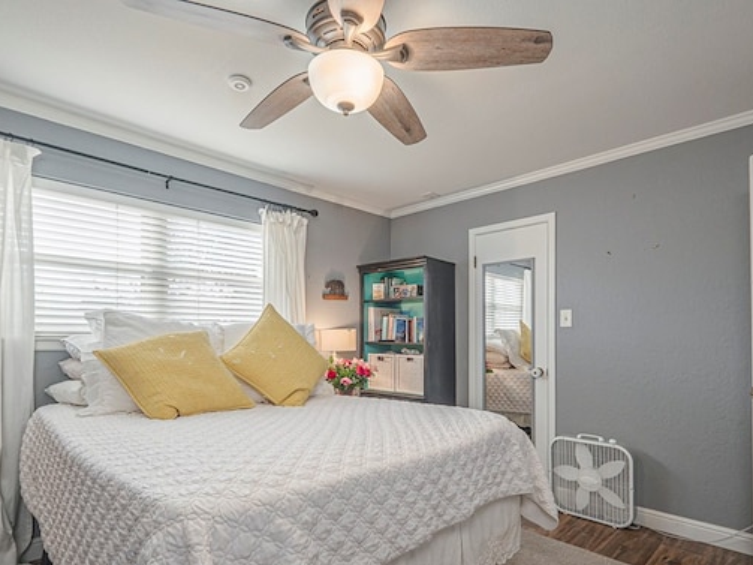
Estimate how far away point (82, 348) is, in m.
2.40
